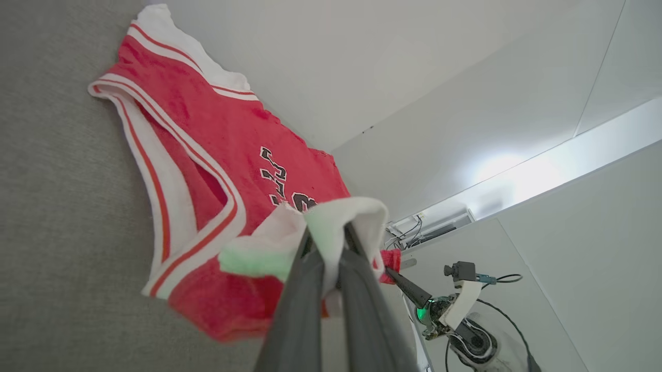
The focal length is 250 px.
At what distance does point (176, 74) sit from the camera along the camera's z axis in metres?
0.24

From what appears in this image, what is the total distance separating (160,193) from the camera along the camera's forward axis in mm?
175

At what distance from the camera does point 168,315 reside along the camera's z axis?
0.502ft

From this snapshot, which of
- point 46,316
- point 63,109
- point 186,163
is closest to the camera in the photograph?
point 46,316

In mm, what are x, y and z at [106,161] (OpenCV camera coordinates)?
(-138, -8, 155)

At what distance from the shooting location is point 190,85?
25.4cm

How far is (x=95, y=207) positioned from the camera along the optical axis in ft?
0.46

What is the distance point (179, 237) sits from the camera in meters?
0.17

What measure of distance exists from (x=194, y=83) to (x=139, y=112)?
3.34 inches

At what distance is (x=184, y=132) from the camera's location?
0.22 meters

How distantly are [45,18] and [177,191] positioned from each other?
0.14 metres

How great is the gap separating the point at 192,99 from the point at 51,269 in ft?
0.58

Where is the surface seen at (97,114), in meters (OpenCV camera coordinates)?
(-0.151, -0.039, 0.163)

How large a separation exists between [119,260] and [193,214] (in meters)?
0.05

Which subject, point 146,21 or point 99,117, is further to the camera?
point 146,21

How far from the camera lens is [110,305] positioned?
13.2 centimetres

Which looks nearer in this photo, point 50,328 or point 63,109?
point 50,328

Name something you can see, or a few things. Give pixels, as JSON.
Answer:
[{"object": "bright strip", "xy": [543, 170]}]
